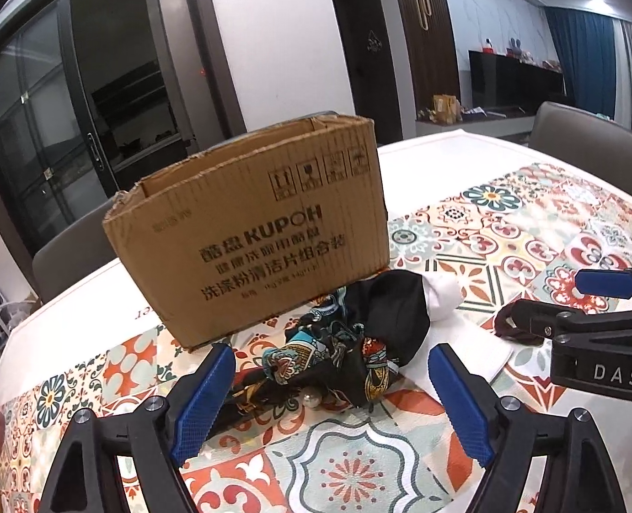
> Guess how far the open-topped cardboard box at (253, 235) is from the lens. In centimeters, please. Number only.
22
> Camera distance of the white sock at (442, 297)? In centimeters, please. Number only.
20
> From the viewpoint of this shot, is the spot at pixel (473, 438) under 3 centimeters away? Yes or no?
no
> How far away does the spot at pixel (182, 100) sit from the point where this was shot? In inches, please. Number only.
48
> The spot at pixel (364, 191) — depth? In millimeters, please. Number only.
231
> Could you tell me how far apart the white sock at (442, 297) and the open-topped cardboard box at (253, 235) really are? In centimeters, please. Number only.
15
